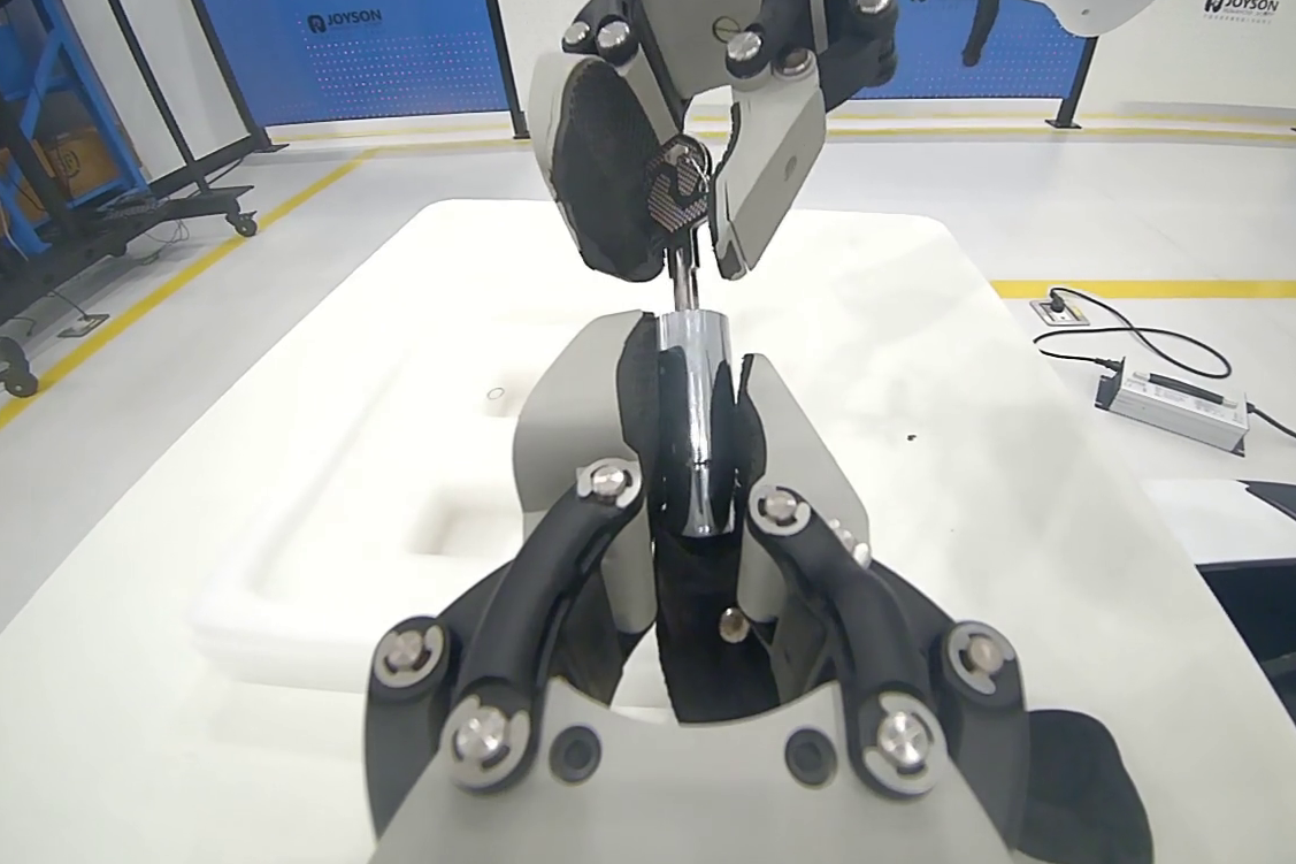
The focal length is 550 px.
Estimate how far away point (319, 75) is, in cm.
278.2
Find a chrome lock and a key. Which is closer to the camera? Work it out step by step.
Chrome lock: pixel (691, 418), depth ≈ 11.1 cm
Key: pixel (681, 189), depth ≈ 13.6 cm
Depths: 11.1 < 13.6
Answer: chrome lock
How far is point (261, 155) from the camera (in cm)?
293.6
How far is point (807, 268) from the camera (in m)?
0.53
